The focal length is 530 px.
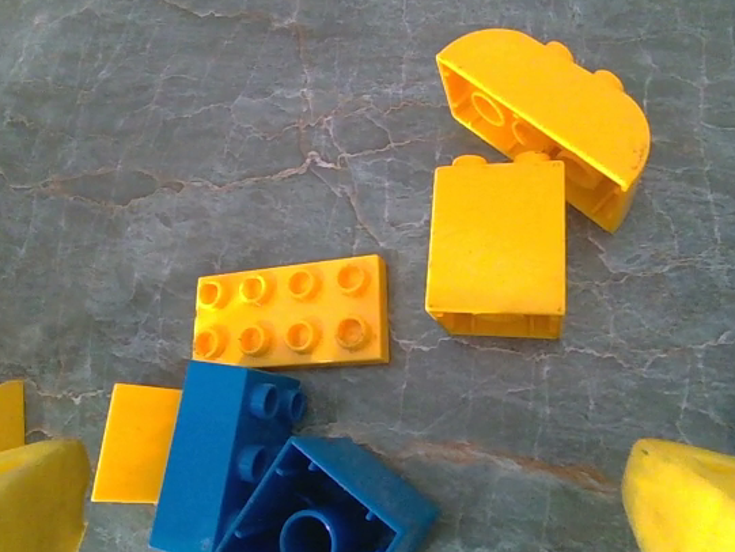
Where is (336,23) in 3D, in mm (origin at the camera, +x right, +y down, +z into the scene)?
(-12, -98, 204)

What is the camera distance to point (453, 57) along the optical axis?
14.5 centimetres

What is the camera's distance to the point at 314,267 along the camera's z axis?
16.5cm

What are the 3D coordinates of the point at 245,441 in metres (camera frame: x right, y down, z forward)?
(-0.032, 0.043, 0.137)

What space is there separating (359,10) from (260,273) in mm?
111

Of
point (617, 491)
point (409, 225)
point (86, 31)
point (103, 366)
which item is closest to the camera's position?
point (617, 491)

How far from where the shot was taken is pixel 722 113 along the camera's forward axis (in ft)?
0.49

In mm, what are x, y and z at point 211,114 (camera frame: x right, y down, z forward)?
(-63, -65, 210)

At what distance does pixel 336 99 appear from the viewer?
0.634ft

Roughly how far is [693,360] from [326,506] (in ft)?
0.32

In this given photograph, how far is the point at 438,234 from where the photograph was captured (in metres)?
0.13

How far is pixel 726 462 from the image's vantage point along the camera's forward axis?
8.2 centimetres

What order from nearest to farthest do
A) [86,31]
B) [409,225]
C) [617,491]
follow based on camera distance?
[617,491] → [409,225] → [86,31]

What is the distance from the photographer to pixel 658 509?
0.09 meters

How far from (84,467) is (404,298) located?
9.8cm

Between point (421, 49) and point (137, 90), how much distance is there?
12.7cm

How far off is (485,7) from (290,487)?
167 mm

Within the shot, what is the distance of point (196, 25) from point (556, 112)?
171 millimetres

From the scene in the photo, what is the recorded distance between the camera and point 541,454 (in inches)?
5.51

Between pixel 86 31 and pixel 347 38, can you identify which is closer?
pixel 347 38

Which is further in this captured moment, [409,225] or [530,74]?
[409,225]

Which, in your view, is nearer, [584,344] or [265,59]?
[584,344]

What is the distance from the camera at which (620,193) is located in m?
0.13
